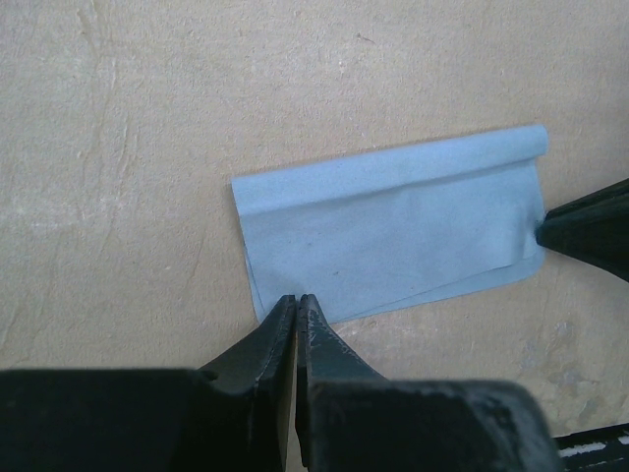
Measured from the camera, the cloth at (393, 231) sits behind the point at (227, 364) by 79 mm.
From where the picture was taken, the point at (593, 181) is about 185 mm away.
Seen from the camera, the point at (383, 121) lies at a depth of 160 mm.
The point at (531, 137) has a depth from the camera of 169 mm.
